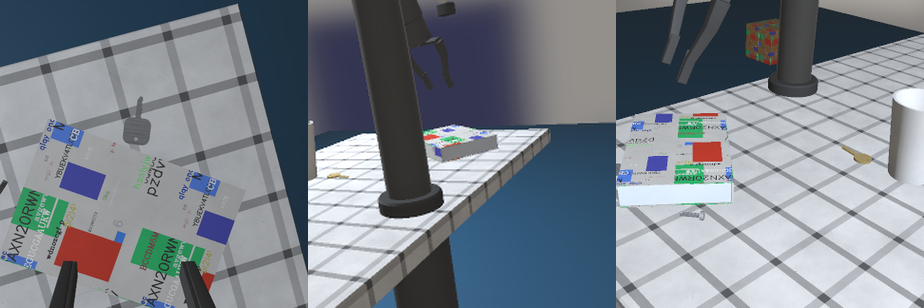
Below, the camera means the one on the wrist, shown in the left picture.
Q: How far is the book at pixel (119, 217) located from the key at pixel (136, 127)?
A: about 85 mm
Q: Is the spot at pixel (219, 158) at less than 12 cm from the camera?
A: no
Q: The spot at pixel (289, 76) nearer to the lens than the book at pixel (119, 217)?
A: no
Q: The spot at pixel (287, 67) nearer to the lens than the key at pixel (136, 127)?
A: no
